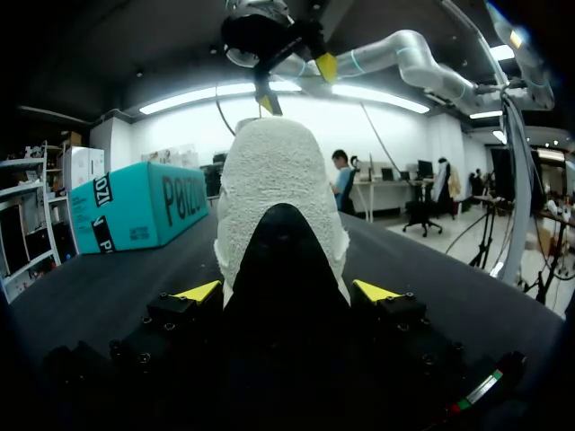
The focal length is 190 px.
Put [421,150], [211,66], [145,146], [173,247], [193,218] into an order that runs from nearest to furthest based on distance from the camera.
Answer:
[173,247] < [193,218] < [211,66] < [145,146] < [421,150]

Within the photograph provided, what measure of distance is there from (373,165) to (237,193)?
370.9 centimetres

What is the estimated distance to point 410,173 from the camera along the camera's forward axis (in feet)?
11.022

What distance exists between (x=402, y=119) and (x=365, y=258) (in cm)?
465.0

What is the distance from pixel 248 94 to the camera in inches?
110.52

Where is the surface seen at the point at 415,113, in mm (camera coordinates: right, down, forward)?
(3148, -2641, 3343)

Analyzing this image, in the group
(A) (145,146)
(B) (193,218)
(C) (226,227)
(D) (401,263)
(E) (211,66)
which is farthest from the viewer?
(A) (145,146)

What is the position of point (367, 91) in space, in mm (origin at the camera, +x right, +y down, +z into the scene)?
(1450, -2377, 2669)

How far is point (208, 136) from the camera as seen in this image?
285.2 cm

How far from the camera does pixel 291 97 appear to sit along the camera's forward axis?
2.943m

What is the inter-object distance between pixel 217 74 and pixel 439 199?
4091 mm

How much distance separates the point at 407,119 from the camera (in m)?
3.337

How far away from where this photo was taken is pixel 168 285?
0.520 ft

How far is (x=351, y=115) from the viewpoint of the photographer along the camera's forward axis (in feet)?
10.347

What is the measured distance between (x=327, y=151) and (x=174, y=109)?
3.013 metres

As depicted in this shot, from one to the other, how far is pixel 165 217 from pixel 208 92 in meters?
3.063

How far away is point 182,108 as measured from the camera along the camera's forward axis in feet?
8.741

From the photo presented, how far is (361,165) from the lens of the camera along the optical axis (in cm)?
322.5

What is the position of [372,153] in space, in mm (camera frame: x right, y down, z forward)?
(1674, -1338, 3338)

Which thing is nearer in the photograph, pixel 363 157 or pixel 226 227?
pixel 226 227

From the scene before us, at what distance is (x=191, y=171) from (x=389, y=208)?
392.4cm

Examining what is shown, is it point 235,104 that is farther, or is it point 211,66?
point 235,104

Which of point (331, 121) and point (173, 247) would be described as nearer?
point (173, 247)
